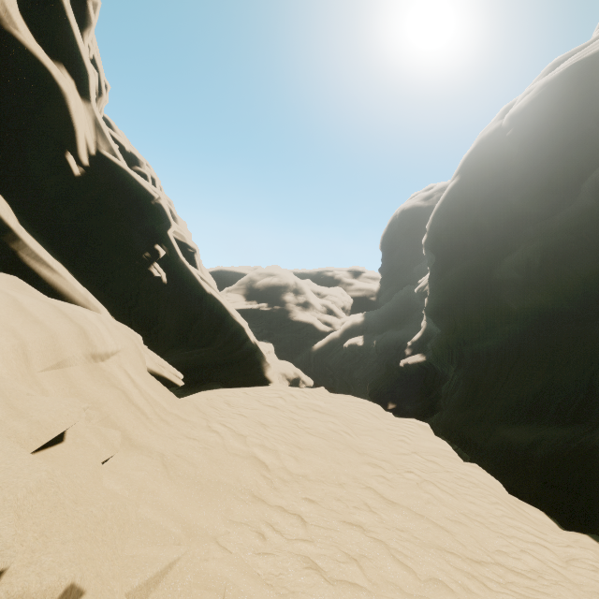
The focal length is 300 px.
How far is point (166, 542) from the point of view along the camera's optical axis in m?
3.64

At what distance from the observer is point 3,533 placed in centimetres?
120

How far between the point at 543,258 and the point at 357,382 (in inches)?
1578

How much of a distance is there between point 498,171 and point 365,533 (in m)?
31.0

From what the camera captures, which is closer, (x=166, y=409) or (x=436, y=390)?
(x=166, y=409)

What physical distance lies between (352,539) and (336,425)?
4.21 metres

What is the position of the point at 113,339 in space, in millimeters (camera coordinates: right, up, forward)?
(-4139, -886, 6672)

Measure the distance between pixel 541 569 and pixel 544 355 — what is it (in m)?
20.0

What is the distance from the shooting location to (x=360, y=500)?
5.57 metres

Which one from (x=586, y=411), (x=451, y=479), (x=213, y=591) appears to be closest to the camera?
(x=213, y=591)

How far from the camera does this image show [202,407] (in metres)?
7.13

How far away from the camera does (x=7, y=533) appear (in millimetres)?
1206

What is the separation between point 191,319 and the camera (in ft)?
53.7

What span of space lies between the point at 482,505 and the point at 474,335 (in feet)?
78.3

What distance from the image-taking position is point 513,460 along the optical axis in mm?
17062

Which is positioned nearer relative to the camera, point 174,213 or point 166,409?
point 166,409

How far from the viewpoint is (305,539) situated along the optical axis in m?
4.32

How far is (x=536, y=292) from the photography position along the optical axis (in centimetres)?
2177

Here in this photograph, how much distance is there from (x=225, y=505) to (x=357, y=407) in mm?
7020

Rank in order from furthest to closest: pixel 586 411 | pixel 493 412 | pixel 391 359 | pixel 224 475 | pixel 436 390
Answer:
pixel 391 359 > pixel 436 390 > pixel 493 412 > pixel 586 411 > pixel 224 475

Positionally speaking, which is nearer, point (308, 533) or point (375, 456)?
point (308, 533)

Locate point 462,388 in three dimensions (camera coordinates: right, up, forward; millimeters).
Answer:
(14144, -7741, 25938)

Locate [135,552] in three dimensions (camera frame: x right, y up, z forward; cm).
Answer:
(-121, -187, 221)
